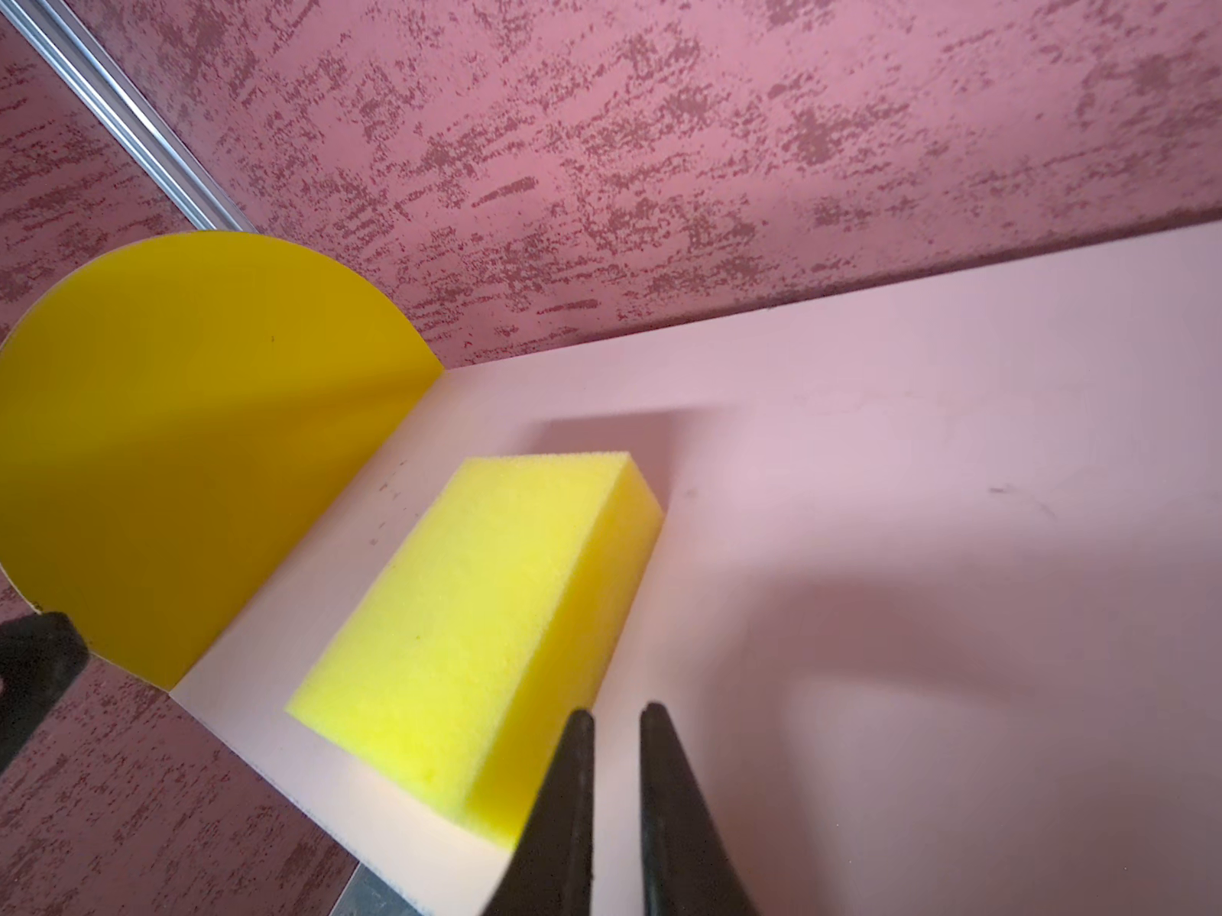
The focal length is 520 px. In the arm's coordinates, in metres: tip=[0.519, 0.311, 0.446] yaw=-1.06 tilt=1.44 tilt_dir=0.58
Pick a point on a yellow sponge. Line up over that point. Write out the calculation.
Yellow sponge: pixel (468, 654)
Going straight down, the gripper lands at: (648, 786)
Gap right in the picture ≈ -0.032 m
Gap up in the picture ≈ 0.023 m
Picture right, in the arm's axes = (cos(yaw), sin(yaw)) = (cos(-1.06), sin(-1.06)) = (0.489, -0.872)
Picture up, in the arm's axes = (-sin(yaw), cos(yaw)) = (0.872, 0.489)
Move = gap right * picture right + gap up * picture up = -0.032 * (0.489, -0.872) + 0.023 * (0.872, 0.489) = (0.004, 0.039) m
Target = tip + move = (0.519, 0.311) + (0.004, 0.039) = (0.523, 0.350) m
Distance to move = sqrt(0.004^2 + 0.039^2) = 0.039 m
Already lined up (within 0.02 m)? 0.039 >= 0.02, so no
